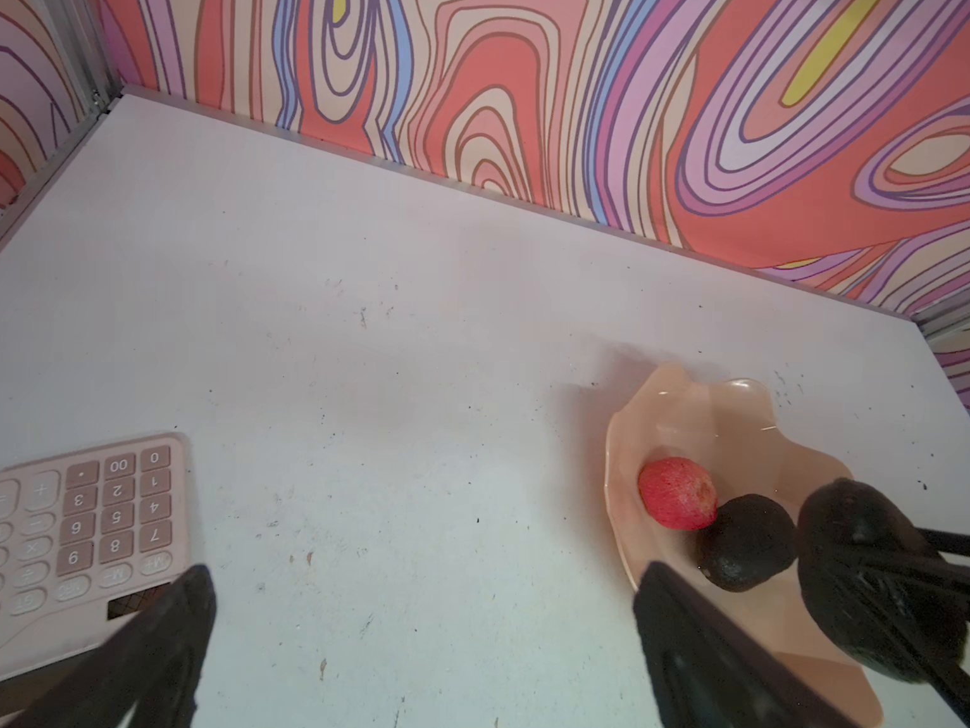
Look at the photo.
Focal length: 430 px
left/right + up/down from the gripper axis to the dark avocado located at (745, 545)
9.9 in to the right, 7.3 in down
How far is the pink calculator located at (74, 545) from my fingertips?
around 10.8 in
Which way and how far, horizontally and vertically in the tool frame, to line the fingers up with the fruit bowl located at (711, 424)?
11.0 in to the right, 6.0 in down
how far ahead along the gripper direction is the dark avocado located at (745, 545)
around 6.5 in
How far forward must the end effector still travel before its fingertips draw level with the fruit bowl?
around 10.6 in
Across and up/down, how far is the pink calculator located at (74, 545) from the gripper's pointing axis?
8.3 in to the left, 5.0 in down
